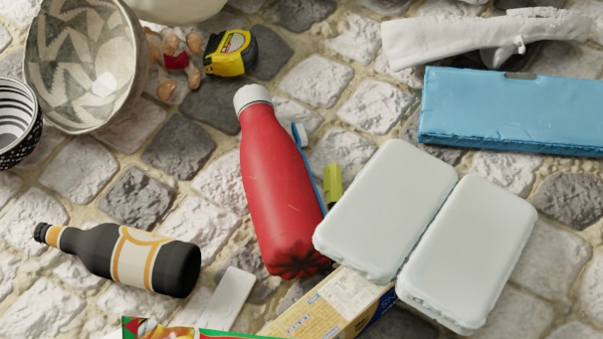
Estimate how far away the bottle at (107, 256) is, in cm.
96.8
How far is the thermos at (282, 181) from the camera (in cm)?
99.9
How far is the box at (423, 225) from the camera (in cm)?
92.7
